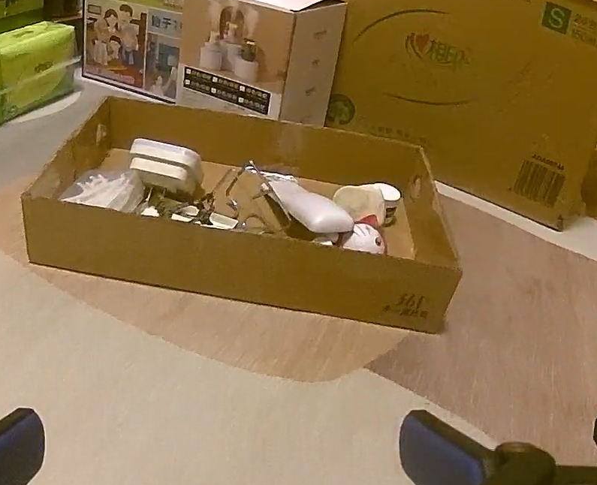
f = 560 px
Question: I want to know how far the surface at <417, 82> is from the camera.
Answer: 626 mm

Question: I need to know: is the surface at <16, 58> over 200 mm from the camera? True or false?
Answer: True

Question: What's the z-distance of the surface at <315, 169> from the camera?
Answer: 601 mm

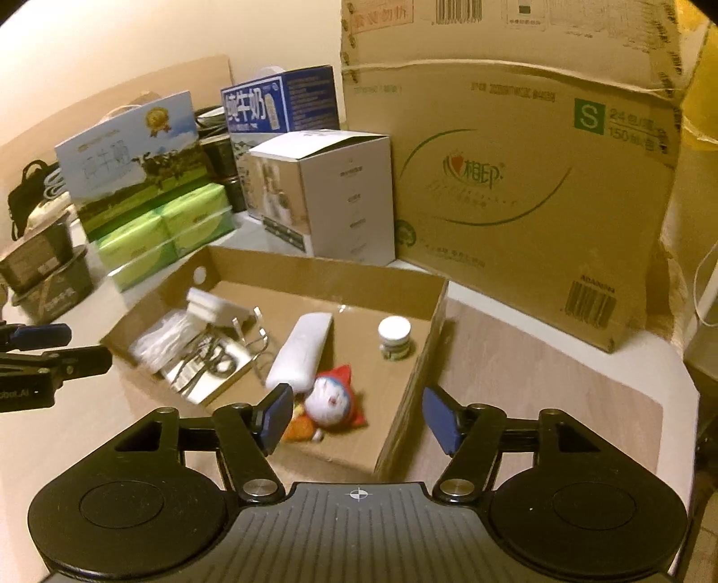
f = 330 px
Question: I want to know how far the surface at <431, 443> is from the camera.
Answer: 264 mm

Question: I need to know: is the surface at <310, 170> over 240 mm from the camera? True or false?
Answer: True

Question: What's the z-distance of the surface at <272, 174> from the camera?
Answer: 355 mm

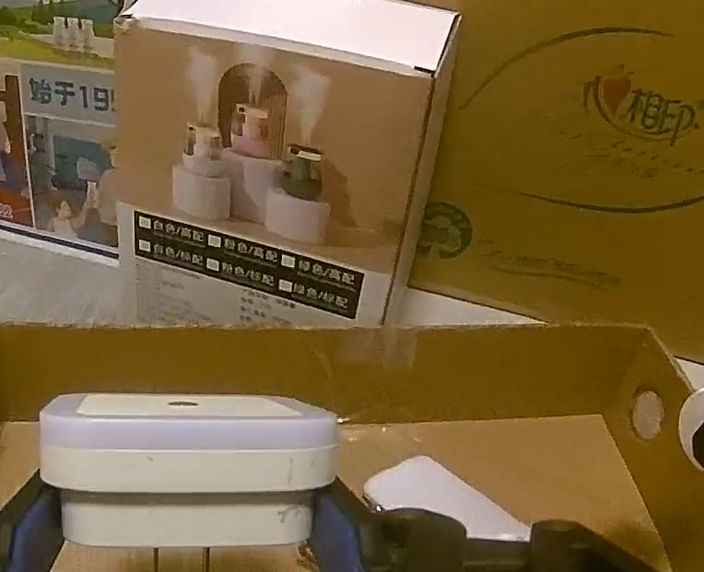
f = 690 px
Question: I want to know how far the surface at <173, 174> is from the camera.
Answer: 289 mm

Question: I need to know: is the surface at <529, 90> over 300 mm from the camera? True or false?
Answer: True

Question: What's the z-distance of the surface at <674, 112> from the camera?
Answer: 356 mm

